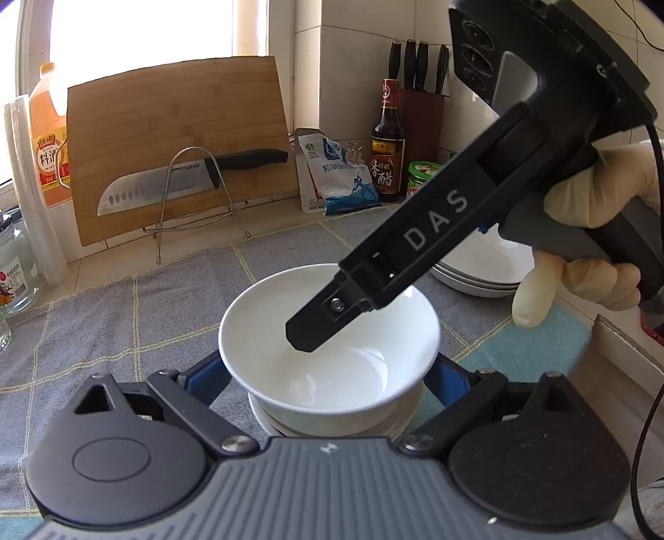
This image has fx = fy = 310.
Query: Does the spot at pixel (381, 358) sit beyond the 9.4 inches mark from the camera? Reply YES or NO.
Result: NO
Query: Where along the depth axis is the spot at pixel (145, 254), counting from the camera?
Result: 16.6 inches
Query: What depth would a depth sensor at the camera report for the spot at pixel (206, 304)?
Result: 13.0 inches
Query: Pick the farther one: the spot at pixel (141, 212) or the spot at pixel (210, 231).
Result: the spot at pixel (210, 231)
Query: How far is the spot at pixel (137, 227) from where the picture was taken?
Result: 14.7 inches
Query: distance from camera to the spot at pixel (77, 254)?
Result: 15.9 inches
